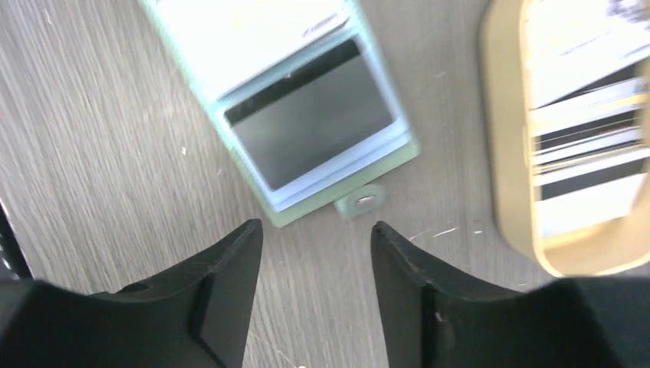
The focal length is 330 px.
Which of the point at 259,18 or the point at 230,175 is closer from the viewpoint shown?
the point at 259,18

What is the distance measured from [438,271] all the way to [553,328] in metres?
0.047

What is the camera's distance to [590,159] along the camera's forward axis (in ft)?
0.673

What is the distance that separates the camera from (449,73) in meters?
0.204

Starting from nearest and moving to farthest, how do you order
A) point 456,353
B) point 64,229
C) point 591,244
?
point 456,353 → point 64,229 → point 591,244

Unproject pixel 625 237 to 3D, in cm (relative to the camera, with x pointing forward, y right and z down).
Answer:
(21.8, 20.3, 3.3)

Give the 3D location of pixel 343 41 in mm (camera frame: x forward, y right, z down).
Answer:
(184, 13, -82)

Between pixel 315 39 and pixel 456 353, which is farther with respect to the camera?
pixel 315 39

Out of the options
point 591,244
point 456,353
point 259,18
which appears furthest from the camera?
point 591,244

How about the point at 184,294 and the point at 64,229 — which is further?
the point at 64,229

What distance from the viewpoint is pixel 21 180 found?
0.611 feet

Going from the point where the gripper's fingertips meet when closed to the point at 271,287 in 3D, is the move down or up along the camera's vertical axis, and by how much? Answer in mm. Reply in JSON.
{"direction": "down", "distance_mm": 49}

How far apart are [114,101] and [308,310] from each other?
0.584 ft

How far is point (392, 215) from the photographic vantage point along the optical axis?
222 millimetres

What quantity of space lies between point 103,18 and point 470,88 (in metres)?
0.213

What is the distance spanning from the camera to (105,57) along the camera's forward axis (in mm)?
177

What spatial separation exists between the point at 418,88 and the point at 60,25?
20.0 cm

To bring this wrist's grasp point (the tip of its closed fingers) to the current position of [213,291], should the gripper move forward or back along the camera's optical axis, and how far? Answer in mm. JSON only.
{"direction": "back", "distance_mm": 64}

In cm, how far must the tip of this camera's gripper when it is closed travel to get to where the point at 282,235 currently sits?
7.1

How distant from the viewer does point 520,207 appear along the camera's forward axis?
0.647 ft

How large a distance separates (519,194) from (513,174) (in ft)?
0.040

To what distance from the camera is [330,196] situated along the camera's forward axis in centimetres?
20.8

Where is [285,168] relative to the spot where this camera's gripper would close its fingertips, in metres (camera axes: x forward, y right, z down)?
(0.049, -0.018, -0.030)

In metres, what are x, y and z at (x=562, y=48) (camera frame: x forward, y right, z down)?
(0.187, 0.138, -0.080)

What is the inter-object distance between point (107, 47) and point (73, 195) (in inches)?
3.41

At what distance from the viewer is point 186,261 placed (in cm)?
9.6

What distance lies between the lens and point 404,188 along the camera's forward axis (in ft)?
0.719
